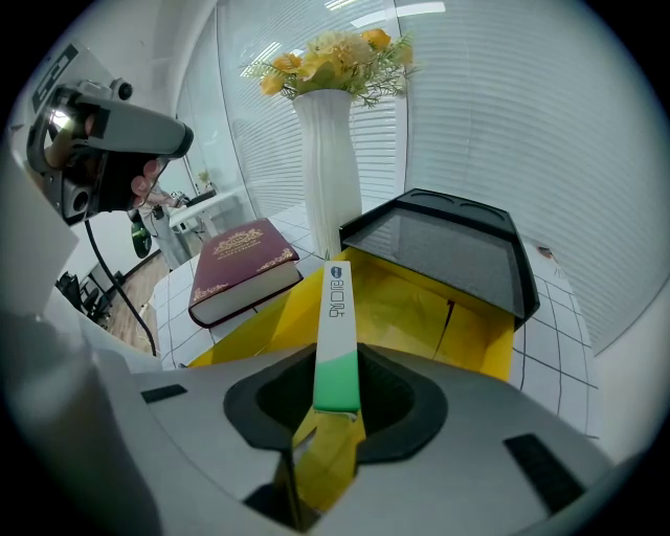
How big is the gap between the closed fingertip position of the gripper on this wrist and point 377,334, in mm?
70

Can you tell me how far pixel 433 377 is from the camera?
0.052m

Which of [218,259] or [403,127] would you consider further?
[403,127]

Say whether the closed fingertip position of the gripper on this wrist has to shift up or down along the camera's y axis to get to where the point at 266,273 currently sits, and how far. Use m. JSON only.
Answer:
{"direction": "up", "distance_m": 0.044}

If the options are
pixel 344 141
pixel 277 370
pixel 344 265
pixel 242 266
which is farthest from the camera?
pixel 242 266

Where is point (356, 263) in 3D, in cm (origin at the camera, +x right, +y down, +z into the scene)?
(2.8, -0.5, 21.9)

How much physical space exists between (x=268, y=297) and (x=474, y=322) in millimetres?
262

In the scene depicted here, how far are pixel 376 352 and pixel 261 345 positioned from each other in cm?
12.0

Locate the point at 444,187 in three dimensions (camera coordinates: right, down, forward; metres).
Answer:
(0.293, -0.214, 0.355)

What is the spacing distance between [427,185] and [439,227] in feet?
0.895

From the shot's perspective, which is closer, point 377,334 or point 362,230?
point 377,334

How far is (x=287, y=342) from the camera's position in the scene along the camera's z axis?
153 mm

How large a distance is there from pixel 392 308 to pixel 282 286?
0.487ft

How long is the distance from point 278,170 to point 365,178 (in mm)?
500

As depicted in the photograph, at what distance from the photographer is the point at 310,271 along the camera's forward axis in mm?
251

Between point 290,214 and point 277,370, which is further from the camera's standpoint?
point 290,214

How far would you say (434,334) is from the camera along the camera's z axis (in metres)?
0.142

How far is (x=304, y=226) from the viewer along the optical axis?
0.395 m

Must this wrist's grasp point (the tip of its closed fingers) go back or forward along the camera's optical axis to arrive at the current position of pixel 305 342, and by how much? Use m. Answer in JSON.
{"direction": "forward", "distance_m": 0.046}

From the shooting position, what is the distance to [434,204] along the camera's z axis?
0.769 feet

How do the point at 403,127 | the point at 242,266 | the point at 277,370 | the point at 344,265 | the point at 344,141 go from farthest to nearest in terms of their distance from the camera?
the point at 403,127, the point at 242,266, the point at 344,141, the point at 344,265, the point at 277,370

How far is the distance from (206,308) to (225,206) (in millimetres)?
1842

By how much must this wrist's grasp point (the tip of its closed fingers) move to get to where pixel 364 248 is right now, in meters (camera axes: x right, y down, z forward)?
(0.038, -0.073, 0.067)

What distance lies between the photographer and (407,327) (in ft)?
0.507

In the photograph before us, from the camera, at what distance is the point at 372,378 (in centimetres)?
7.5

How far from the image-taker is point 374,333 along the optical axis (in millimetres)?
155

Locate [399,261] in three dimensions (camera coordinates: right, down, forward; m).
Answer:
(0.062, -0.005, 0.151)
